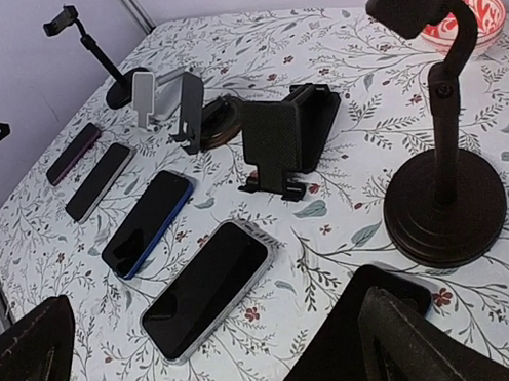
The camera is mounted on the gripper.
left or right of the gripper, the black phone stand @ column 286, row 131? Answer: right
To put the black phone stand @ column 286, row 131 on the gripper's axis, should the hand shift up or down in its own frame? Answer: down
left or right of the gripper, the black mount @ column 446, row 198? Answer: right
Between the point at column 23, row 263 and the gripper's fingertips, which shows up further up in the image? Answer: the point at column 23, row 263
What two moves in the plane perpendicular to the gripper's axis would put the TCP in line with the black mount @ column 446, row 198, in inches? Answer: right: 7.3 inches, down: 2.1 inches
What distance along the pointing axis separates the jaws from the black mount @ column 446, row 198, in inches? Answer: about 5.0 inches
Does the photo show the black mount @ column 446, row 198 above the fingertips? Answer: yes
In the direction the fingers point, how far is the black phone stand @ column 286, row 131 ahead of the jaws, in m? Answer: about 0.240 meters
